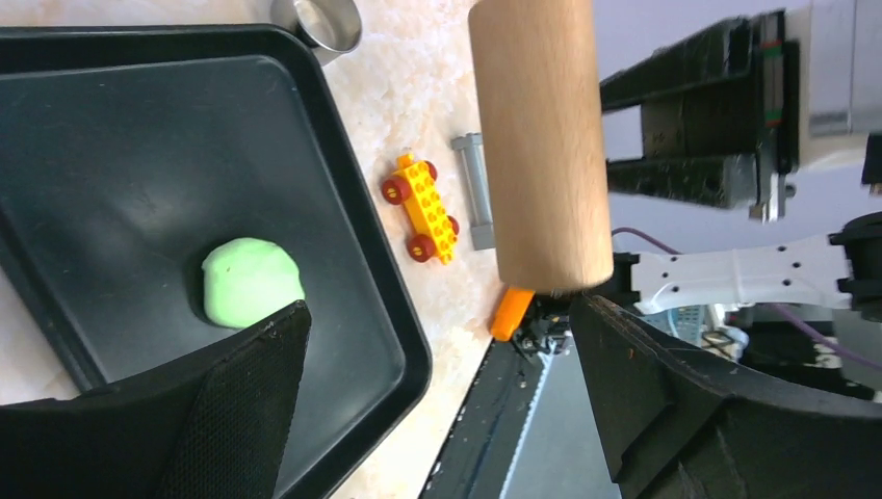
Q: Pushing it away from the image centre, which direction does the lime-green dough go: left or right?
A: left
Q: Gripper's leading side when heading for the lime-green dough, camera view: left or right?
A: left
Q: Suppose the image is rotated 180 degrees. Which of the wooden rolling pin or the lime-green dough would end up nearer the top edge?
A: the lime-green dough
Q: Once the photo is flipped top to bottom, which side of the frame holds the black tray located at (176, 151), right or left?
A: left
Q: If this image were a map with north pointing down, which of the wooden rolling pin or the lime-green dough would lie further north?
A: the lime-green dough
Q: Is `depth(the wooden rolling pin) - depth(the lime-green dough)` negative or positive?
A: negative
